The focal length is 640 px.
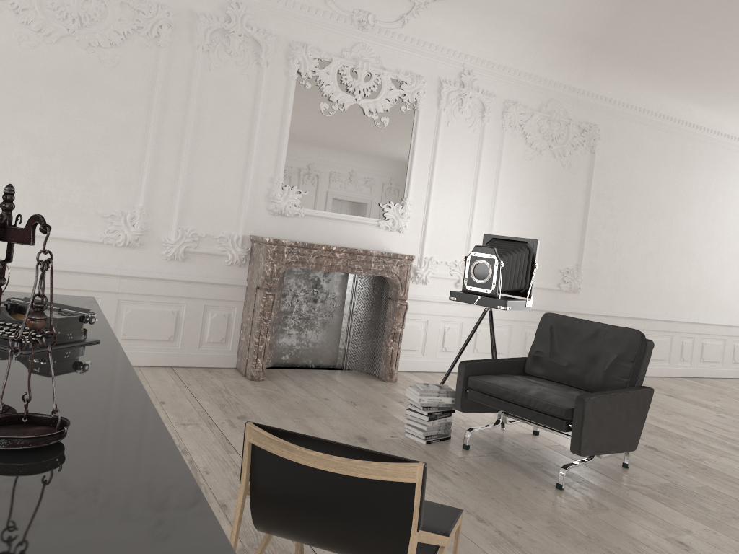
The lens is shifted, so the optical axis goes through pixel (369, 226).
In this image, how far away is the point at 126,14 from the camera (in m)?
5.34

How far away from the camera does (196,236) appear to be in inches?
224

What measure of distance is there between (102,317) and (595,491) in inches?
120

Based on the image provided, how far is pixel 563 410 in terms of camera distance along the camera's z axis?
383 cm

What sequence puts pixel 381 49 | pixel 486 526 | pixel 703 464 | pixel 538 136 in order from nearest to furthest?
pixel 486 526
pixel 703 464
pixel 381 49
pixel 538 136

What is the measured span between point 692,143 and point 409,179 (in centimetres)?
455

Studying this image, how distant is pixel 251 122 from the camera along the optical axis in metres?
5.87

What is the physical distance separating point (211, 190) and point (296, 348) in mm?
1768

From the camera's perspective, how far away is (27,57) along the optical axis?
5.02 m

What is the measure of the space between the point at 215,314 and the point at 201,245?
25.3 inches

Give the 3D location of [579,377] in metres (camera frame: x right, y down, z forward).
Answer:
(1.49, 1.07, 4.51)

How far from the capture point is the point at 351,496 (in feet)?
5.94

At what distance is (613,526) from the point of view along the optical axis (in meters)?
3.40

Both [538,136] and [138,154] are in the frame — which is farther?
[538,136]

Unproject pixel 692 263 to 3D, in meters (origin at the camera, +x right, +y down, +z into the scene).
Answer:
(4.48, 0.52, 8.84)

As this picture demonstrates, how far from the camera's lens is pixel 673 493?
13.3ft

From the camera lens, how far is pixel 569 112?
7.67m

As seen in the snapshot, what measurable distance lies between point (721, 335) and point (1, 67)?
9.39 metres

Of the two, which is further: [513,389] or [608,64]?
[608,64]

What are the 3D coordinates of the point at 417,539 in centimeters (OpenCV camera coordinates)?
(13, 86, 174)

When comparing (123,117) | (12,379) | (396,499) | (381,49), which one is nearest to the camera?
(12,379)

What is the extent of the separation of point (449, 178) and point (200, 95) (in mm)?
2752

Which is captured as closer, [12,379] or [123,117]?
[12,379]
